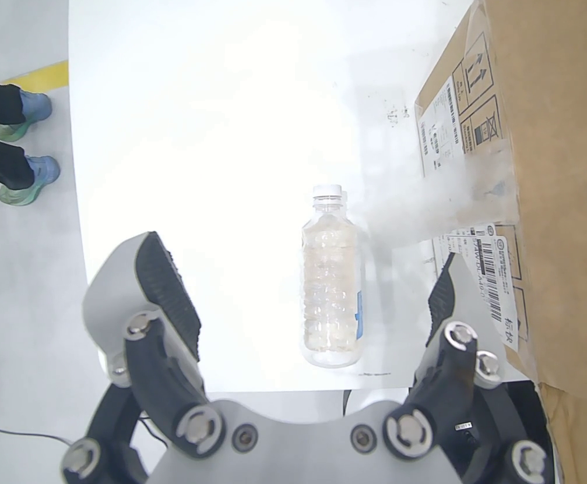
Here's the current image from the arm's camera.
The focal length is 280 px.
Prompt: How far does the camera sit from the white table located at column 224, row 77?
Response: 12.8 in

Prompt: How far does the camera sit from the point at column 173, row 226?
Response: 13.6 in

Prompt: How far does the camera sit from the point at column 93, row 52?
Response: 13.7 in

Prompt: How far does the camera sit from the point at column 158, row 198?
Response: 13.6 in

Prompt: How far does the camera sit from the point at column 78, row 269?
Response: 42.7 in

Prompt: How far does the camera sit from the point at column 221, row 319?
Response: 13.5 in

